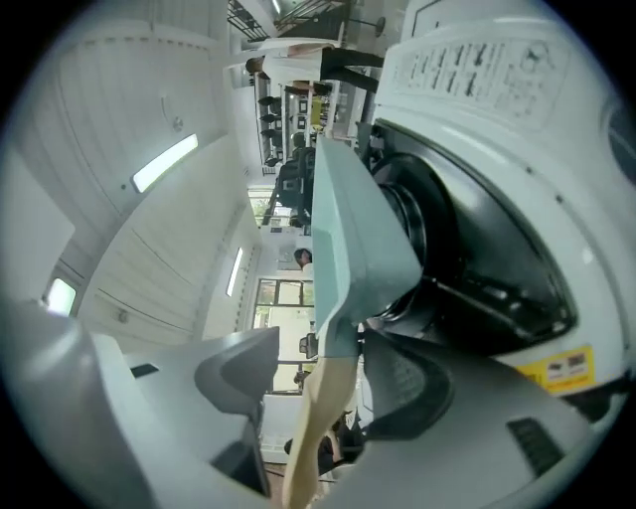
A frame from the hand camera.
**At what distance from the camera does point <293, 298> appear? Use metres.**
approx. 4.579 m

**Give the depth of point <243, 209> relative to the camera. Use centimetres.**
approx. 369.4 cm

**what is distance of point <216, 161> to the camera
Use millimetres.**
approx. 2397 mm

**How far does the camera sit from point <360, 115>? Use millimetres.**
approx. 2168 mm

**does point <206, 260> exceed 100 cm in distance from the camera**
yes

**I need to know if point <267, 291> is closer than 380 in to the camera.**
yes

